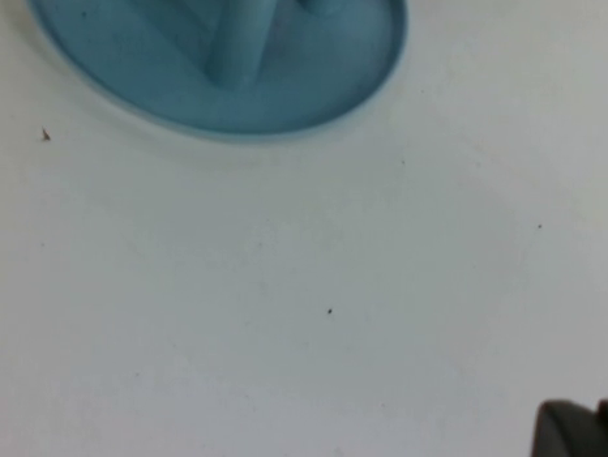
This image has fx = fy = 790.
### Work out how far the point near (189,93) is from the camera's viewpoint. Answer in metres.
0.357

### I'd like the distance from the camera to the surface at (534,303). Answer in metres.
0.362

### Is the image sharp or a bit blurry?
A bit blurry

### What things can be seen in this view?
A blue round-edged object with raised posts, a pale surface with dark specks, and part of a dark object at the lower right edge.

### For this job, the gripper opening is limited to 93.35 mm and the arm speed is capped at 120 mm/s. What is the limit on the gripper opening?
93.35 mm

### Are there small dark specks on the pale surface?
Yes

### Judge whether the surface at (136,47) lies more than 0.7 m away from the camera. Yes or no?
no

